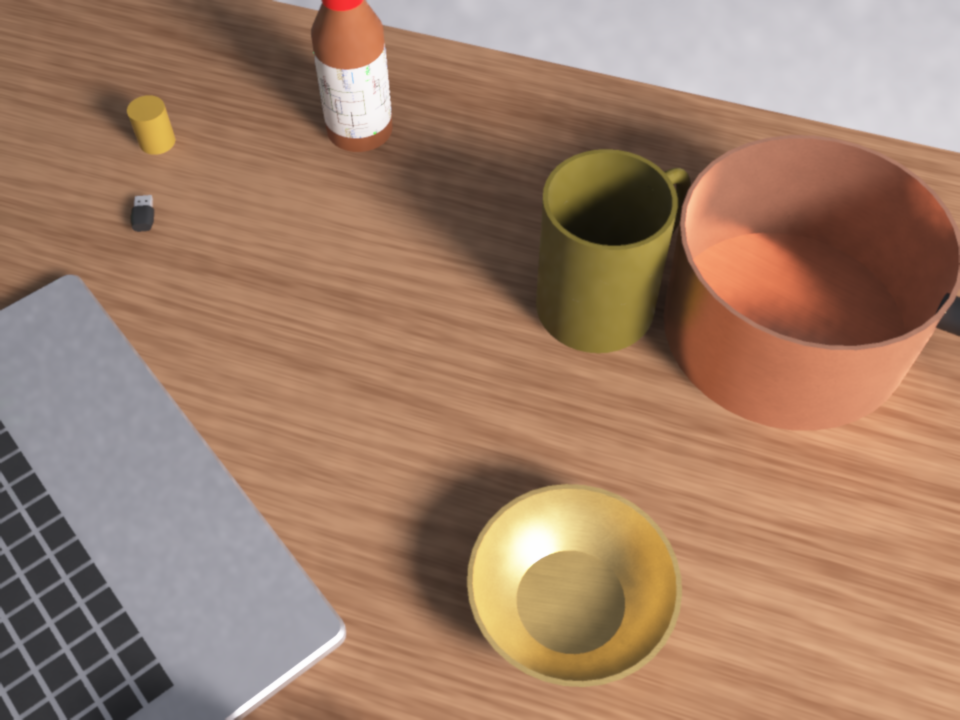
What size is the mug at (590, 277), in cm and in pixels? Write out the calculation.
Actual size ~ 13.3 cm
Opposite edges: (571, 347), (627, 152)
Size in pixels = sqrt((627 - 571)**2 + (347 - 152)**2) = 203 px
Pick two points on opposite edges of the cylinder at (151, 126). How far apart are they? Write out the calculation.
Actual size ~ 4.3 cm
Opposite edges: (142, 97), (160, 153)
Size in pixels = sqrt((160 - 142)**2 + (153 - 97)**2) = 59 px
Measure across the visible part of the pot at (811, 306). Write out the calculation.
Actual size ~ 19.2 cm
Opposite edges: (811, 135), (811, 430)
Size in pixels = 430 - 135 = 295 px
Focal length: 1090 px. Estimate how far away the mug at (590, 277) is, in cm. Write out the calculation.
Depth = focal length * actual size / size in pixels = 1090 * 13.3 / 203 = 71.4 cm
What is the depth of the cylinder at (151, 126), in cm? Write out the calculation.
Depth = focal length * actual size / size in pixels = 1090 * 4.3 / 59 = 79.4 cm
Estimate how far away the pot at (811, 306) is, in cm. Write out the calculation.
Depth = focal length * actual size / size in pixels = 1090 * 19.2 / 295 = 70.9 cm
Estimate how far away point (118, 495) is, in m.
0.66
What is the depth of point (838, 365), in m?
0.63
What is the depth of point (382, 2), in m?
2.35
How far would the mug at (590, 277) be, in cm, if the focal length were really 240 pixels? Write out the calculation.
Depth = focal length * actual size / size in pixels = 240 * 13.3 / 203 = 15.7 cm
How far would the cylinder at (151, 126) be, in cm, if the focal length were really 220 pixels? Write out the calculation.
Depth = focal length * actual size / size in pixels = 220 * 4.3 / 59 = 16.0 cm
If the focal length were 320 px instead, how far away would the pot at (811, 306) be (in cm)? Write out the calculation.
Depth = focal length * actual size / size in pixels = 320 * 19.2 / 295 = 20.8 cm
